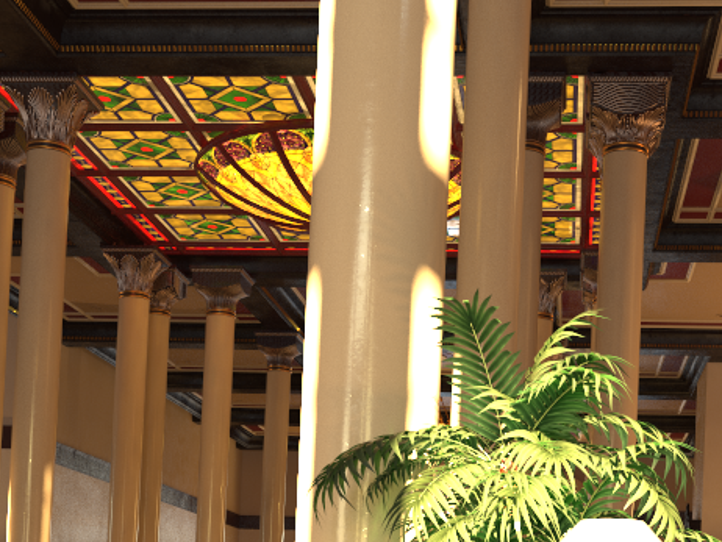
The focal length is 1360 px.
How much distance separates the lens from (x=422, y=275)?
3464 millimetres

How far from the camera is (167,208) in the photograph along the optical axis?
639 inches

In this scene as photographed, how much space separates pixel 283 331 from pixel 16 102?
29.2 ft

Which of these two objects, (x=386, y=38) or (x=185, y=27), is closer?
(x=386, y=38)

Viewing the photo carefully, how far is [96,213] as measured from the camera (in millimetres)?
16188

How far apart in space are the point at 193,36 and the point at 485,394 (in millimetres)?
8878

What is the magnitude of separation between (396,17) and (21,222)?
45.8ft

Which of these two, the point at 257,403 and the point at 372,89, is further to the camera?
the point at 257,403

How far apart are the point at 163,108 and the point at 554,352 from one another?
420 inches

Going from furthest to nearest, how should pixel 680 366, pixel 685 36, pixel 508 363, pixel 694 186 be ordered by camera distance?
pixel 680 366 > pixel 694 186 > pixel 685 36 > pixel 508 363

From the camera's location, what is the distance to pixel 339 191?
3.51 meters

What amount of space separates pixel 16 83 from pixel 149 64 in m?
1.17

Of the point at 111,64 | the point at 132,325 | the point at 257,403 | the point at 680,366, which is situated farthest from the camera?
the point at 257,403

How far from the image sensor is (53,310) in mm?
11703

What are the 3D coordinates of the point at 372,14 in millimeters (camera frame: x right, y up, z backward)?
(25, 607, -3594)

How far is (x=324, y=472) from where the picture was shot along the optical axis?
3167 millimetres

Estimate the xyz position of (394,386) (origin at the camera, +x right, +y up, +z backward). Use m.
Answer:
(0.08, -0.28, -3.36)

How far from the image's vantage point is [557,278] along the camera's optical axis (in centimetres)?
1669

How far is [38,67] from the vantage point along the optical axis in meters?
11.9

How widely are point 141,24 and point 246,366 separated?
13.7 metres

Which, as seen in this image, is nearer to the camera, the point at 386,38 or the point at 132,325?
the point at 386,38

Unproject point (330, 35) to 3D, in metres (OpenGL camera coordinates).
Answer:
(-0.08, 0.57, -3.65)

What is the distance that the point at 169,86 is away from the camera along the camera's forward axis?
1288 cm
